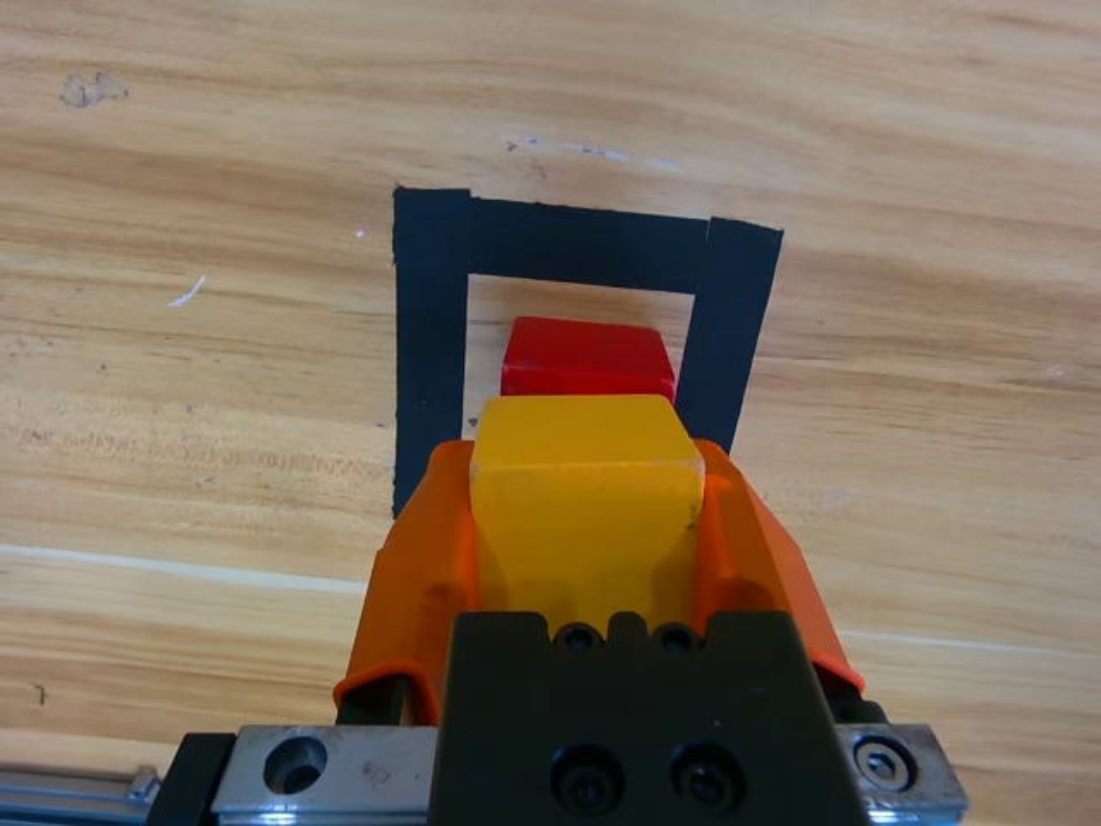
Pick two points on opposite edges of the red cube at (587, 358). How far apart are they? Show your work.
Physical span ~ 4.0 cm
Opposite edges: (505, 355), (670, 362)
Span in the image = sqrt((670 - 505)**2 + (362 - 355)**2) = 165 px
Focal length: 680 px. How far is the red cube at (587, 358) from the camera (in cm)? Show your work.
Distance from the camera = focal length * physical span / span in the image = 680 * 4.0 / 165 = 16.5 cm
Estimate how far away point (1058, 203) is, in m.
0.171
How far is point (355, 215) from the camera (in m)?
0.178
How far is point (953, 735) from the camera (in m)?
0.253
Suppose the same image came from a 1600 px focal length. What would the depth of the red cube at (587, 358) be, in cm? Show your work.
Distance from the camera = focal length * physical span / span in the image = 1600 * 4.0 / 165 = 38.8 cm
